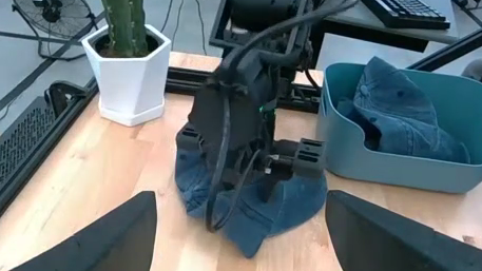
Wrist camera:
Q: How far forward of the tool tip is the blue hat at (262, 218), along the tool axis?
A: 29.6 centimeters forward.
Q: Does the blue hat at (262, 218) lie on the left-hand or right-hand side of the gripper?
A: Hmm, right.
